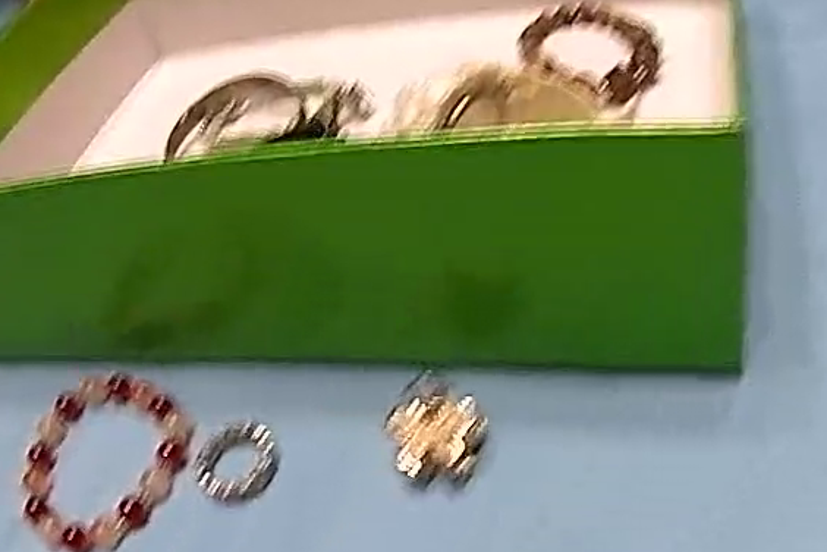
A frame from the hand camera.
Comparing the gold brooch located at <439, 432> with the green box located at <585, 245>, which is smaller in real life?
The gold brooch

What camera-frame translation would place the gold brooch located at <439, 432> exactly where the green box located at <585, 245> is (left/right, up/down, forward/back)? Roughly is fine.
32mm right, 41mm up and 18mm back

